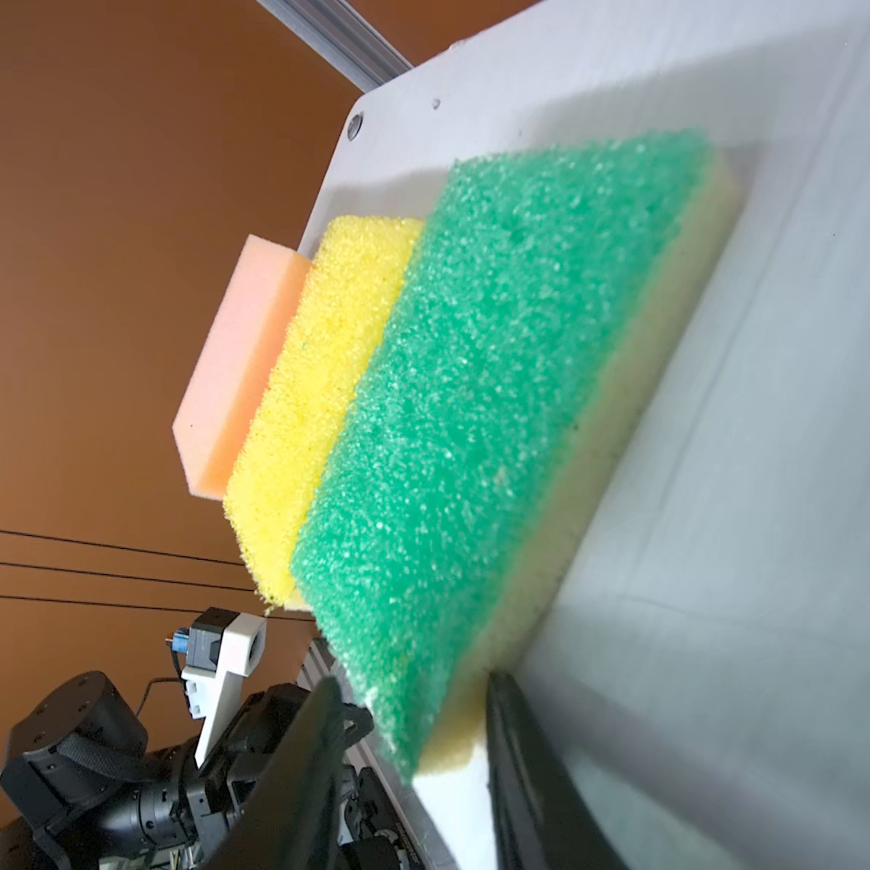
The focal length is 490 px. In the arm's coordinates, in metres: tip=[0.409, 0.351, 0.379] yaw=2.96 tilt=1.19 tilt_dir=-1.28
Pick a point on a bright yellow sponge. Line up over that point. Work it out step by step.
Bright yellow sponge: at (351, 294)
Where the gripper would land: (412, 700)
Offset right in the image ≈ -0.022 m
Offset up in the image ≈ 0.109 m
Image right, in the arm's axes = (cos(yaw), sin(yaw)) = (cos(2.96), sin(2.96)) = (-0.984, 0.181)
Image up, in the arm's axes = (-sin(yaw), cos(yaw)) = (-0.181, -0.984)
Move = offset right × image right + offset up × image up = -0.022 × (-0.984, 0.181) + 0.109 × (-0.181, -0.984) = (0.002, -0.111) m
Target = tip + move = (0.409, 0.351) + (0.002, -0.111) = (0.411, 0.240) m
Length of the move = √(0.002² + (-0.111)²) = 0.111 m
Lined up already (within 0.02 m)? 0.111 ≥ 0.02, so no
